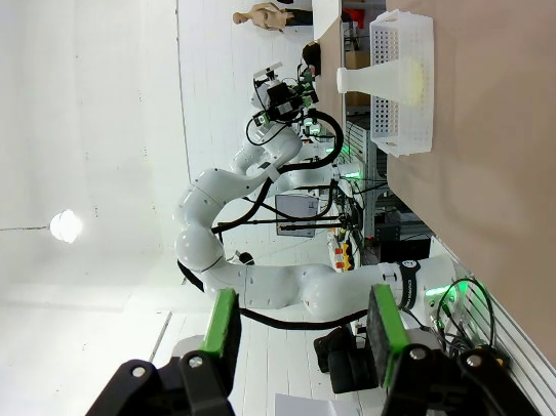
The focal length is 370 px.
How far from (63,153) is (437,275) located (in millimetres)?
4712

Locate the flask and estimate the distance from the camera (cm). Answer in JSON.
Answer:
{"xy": [379, 79], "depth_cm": 75.5}

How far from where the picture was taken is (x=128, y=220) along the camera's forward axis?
456.4cm

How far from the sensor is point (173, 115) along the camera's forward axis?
4.109 meters

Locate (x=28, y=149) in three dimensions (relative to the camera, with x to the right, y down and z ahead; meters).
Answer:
(-3.358, -0.787, 4.159)

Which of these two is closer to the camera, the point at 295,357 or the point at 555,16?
the point at 555,16

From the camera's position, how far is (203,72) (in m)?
3.958

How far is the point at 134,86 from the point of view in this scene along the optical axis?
3.974m

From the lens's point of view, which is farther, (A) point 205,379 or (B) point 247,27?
(B) point 247,27

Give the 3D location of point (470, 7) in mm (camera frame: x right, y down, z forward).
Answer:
(294, -310, 460)

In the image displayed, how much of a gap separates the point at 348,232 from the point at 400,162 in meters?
1.399

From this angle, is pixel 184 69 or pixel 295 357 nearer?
pixel 295 357

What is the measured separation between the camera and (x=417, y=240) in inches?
90.81

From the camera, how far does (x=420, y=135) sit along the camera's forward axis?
675 mm

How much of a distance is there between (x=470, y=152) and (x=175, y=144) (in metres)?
4.053

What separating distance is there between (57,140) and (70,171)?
0.438m

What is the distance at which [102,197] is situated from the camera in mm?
4453

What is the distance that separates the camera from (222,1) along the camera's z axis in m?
3.665
